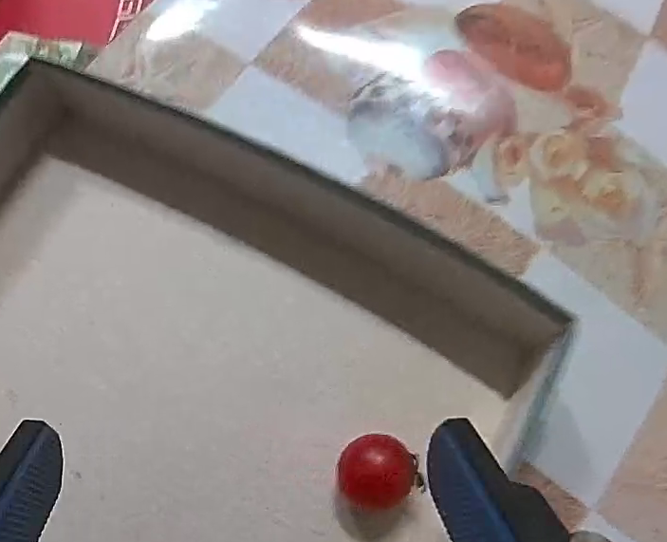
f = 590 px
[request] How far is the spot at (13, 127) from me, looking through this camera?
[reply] About 19.4 centimeters
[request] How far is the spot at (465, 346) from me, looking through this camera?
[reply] About 18.6 centimeters
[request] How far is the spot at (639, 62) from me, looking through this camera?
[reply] About 22.2 centimeters
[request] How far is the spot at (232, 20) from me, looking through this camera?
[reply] About 23.2 centimeters
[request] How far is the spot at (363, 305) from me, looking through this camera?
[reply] About 19.0 centimeters
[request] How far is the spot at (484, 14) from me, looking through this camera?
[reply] About 23.0 centimeters
